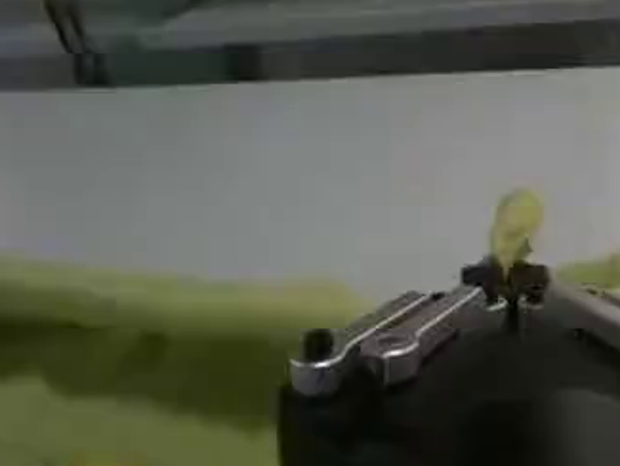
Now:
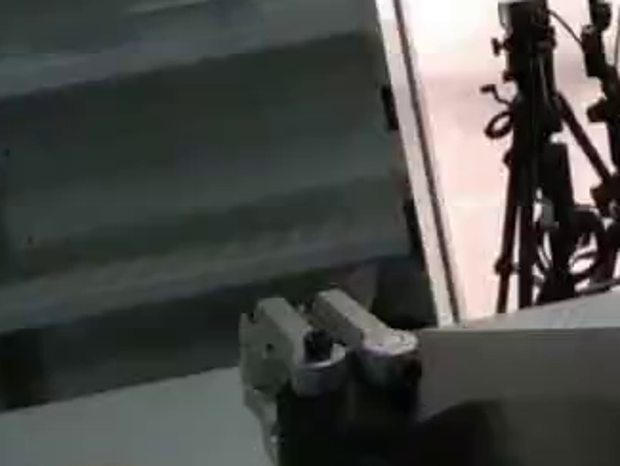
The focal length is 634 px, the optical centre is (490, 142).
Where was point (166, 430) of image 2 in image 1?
[448, 110]
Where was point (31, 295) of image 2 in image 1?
[267, 15]
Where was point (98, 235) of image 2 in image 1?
out of view
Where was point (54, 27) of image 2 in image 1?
out of view
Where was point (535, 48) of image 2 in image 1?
out of view
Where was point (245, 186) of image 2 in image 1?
out of view
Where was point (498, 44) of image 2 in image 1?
out of view
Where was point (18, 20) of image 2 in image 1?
out of view
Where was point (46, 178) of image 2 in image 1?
out of view
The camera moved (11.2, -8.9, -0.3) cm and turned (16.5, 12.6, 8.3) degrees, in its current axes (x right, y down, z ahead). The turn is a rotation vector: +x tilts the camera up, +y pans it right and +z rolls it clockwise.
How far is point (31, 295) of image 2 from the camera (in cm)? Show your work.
In image 1: (267, 15)
Lens distortion: too large to triangulate
Estimated depth ≈ 106.2 cm
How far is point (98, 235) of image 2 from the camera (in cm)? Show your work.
In image 1: out of view, so can't triangulate
Estimated depth ≈ 132.8 cm
